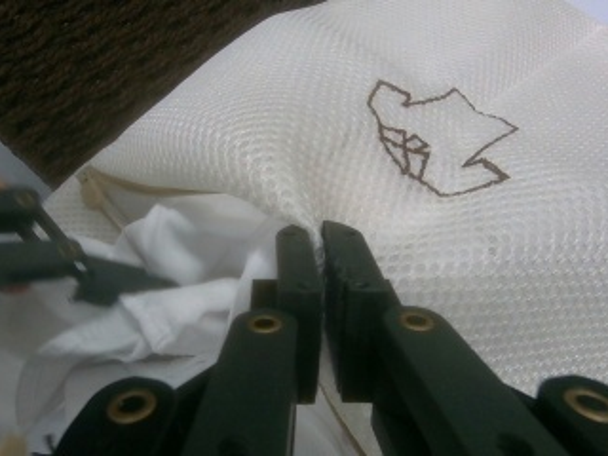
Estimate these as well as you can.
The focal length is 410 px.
depth of the brown stitched emblem at (x=436, y=137)	19.1 centimeters
straight-line distance the brown stitched emblem at (x=436, y=137) to the spot at pixel (x=143, y=42)	15.5 centimeters
the spot at pixel (x=394, y=405) observed depth	6.9 centimeters
which nearer the spot at pixel (x=316, y=189) vs the spot at pixel (x=38, y=86)	the spot at pixel (x=316, y=189)
depth at the shirt at (x=179, y=266)	15.3 centimeters
depth at the spot at pixel (x=333, y=147)	16.5 centimeters
the spot at pixel (x=143, y=42) depth value	20.9 centimeters
farther of the spot at pixel (x=135, y=23) and the spot at pixel (x=420, y=247)	the spot at pixel (x=135, y=23)
